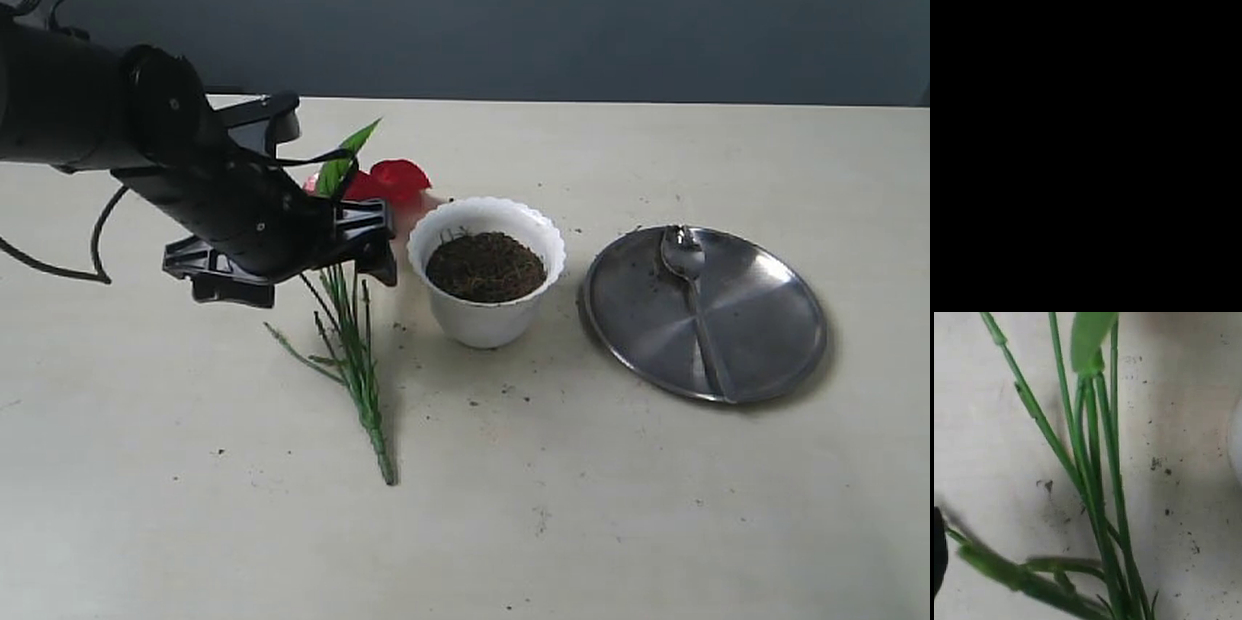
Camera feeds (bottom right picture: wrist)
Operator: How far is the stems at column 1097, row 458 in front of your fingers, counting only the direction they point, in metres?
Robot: 0.061 metres
